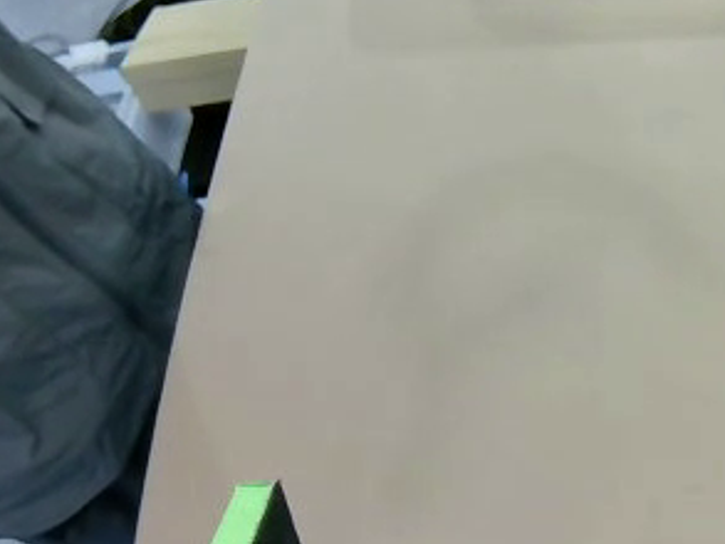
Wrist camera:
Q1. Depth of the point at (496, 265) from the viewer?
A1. approx. 54.1 cm

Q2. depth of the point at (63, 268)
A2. approx. 63.7 cm

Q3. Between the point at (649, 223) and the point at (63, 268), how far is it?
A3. approx. 41.1 cm

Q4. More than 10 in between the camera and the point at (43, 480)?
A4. yes

